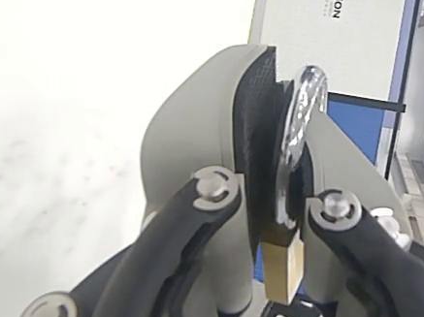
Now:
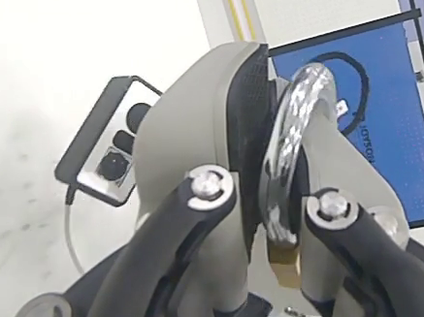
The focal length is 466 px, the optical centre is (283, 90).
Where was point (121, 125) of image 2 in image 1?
hidden
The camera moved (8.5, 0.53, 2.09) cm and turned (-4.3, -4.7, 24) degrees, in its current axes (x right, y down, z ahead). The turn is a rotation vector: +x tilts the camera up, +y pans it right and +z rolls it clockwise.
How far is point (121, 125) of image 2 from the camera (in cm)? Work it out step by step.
In image 1: hidden, so can't triangulate
Estimated depth ≈ 25.2 cm
